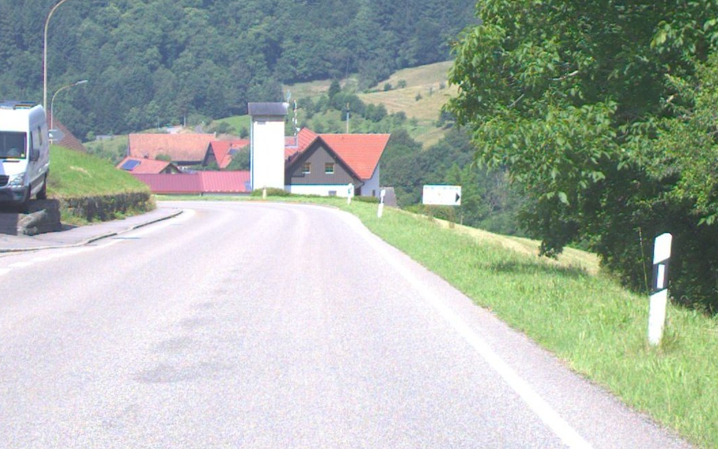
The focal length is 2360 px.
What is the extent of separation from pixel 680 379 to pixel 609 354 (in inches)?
92.0

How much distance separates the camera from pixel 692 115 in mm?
34541

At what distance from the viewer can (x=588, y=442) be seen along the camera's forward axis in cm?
1341

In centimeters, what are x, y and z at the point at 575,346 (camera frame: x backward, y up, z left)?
(-2000, -103, -184)

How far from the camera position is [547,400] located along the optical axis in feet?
51.9

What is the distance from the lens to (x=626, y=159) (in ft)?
123

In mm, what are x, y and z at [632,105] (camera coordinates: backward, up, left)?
(-32924, 1648, -3817)

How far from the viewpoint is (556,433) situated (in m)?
13.9

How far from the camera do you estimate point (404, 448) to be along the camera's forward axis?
1289cm

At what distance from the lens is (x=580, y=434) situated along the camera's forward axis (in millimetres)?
13813

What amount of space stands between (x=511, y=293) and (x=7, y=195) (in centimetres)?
3372

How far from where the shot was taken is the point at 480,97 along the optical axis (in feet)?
109

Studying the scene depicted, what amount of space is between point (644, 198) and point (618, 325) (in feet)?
50.9

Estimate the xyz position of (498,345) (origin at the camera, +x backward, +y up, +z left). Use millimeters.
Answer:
(-20807, -1062, -1233)

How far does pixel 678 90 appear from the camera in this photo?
111ft

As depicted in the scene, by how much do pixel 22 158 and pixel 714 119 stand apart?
33681mm

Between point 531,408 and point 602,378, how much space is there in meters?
2.45
